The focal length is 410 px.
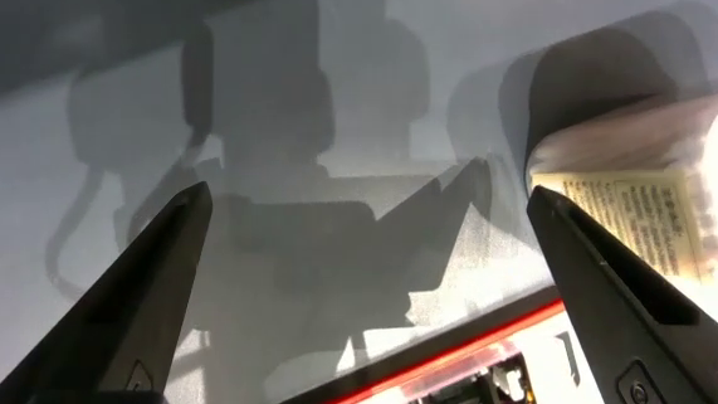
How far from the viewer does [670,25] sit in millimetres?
173

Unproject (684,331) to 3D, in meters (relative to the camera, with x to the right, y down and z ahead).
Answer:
(0.061, 0.024, 0.079)

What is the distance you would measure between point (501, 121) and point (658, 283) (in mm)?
86

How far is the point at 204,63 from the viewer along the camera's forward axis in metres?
0.139

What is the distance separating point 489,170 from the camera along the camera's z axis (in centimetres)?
15.9

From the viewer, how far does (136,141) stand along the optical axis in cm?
13.5

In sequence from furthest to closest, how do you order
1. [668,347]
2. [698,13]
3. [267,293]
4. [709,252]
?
[698,13]
[267,293]
[709,252]
[668,347]

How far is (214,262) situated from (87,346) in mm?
71

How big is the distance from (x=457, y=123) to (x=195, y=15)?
0.099 m

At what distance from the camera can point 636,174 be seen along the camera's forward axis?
111 millimetres

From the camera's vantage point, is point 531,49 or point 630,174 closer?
point 630,174

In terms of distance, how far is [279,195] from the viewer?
0.143 m

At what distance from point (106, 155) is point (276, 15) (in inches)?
2.94

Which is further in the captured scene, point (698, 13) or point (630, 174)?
point (698, 13)

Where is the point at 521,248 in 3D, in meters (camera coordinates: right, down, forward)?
(0.063, 0.018, 0.165)

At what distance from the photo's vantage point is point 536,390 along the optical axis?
0.876 m

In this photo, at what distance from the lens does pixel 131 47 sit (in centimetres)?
13.4

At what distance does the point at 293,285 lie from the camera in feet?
0.476

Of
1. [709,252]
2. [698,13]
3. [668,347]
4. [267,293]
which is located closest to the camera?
[668,347]

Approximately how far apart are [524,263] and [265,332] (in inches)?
4.10

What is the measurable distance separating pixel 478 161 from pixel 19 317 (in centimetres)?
16.8

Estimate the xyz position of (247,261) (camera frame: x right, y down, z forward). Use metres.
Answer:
(-0.040, 0.020, 0.142)

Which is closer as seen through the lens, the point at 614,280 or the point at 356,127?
the point at 614,280
